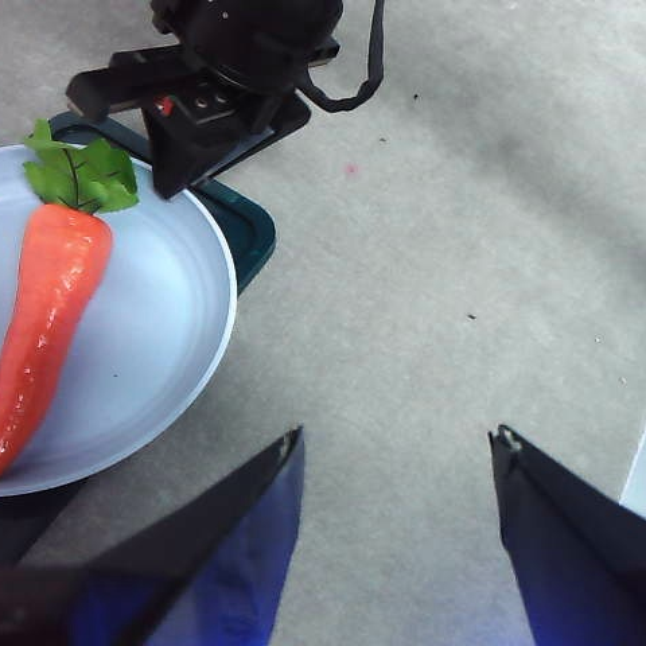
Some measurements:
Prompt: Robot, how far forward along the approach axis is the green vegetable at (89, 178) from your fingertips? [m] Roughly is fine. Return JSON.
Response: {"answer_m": 0.23}

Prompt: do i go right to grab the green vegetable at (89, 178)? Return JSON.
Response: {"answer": false}

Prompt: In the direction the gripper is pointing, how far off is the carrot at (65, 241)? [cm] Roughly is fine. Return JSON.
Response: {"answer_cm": 20}

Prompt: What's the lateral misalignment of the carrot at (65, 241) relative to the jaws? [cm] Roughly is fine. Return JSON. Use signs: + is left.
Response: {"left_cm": 17}

